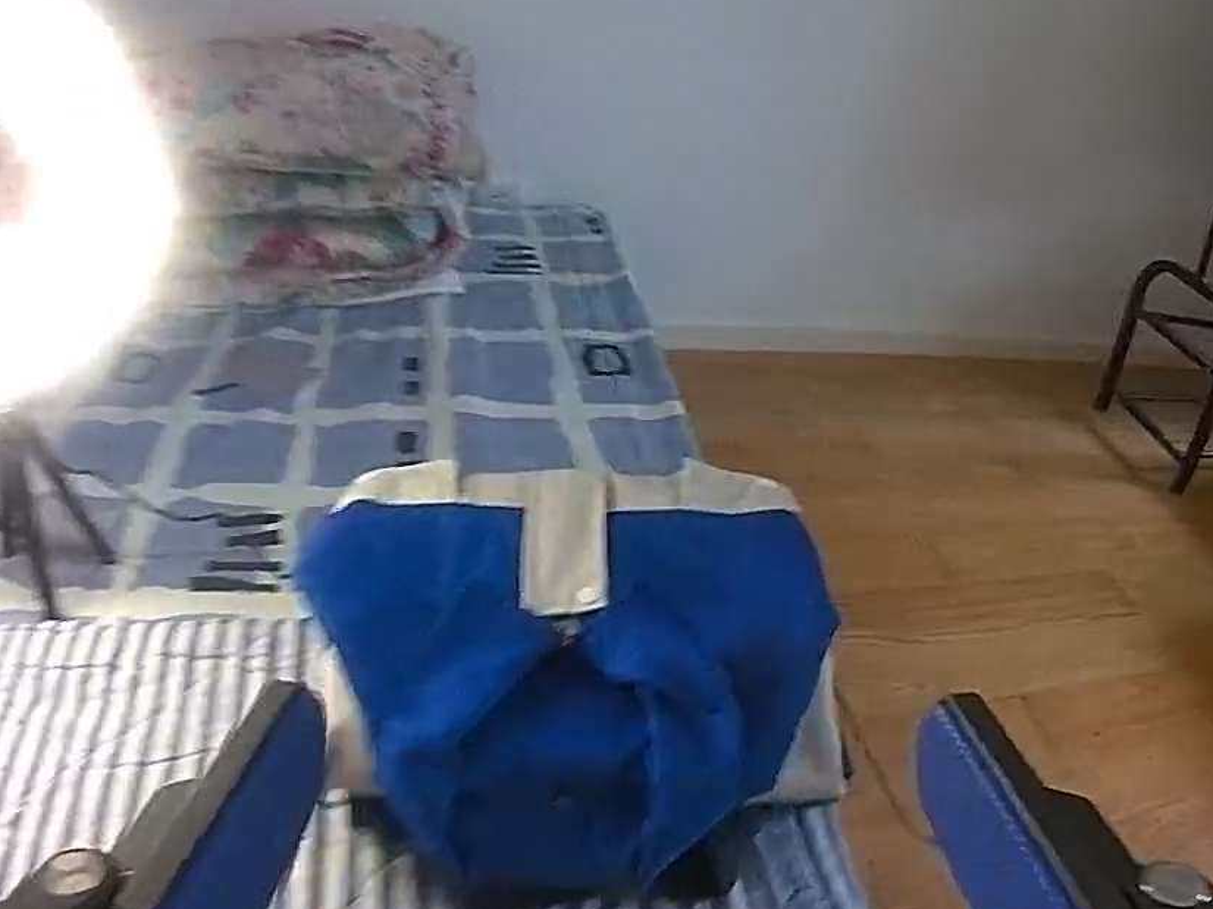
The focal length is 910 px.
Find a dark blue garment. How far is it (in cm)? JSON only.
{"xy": [561, 755], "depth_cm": 49.3}
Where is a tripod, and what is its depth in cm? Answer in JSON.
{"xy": [22, 442], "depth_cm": 61.5}
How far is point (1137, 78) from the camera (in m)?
1.614
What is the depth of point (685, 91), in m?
1.564
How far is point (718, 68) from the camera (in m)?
1.545
